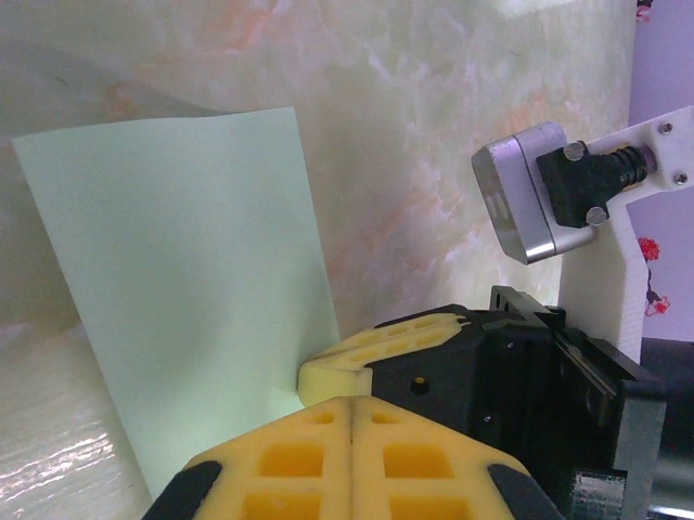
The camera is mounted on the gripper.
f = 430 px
[INFO] point (547, 108) depth estimate (mm): 316
[INFO] range to point (690, 154) (mm): 110
[INFO] camera depth of point (522, 62) (mm): 279
[INFO] farther target (point (474, 159), point (555, 419)): point (474, 159)
[INFO] lens-to-point (182, 341) distance (mm): 130
[INFO] estimated depth of point (355, 446) (mm): 69
[INFO] Euclidean point (547, 108)–point (522, 62) (mm): 54
